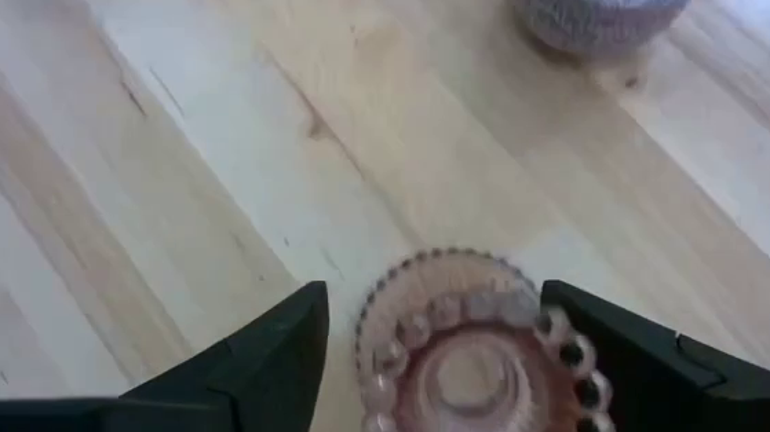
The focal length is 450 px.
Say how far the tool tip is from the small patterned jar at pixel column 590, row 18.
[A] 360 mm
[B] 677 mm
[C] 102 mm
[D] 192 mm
C
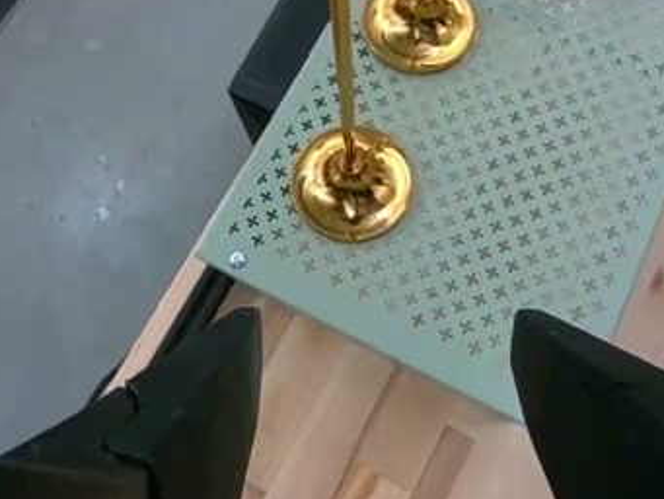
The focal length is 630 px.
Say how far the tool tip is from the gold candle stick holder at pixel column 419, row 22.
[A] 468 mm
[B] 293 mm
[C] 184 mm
B
